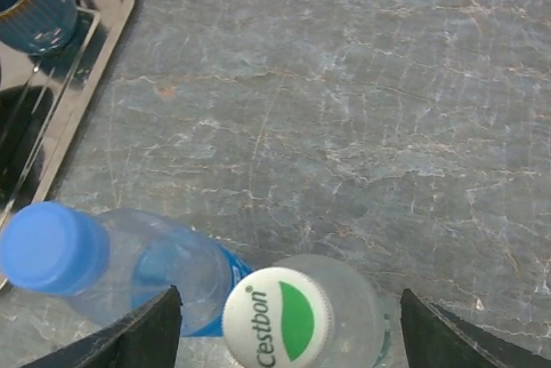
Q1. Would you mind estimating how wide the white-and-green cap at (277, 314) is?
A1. 31mm

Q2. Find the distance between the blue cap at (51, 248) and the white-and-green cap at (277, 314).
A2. 85mm

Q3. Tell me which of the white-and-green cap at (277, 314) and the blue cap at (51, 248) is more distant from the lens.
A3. The blue cap

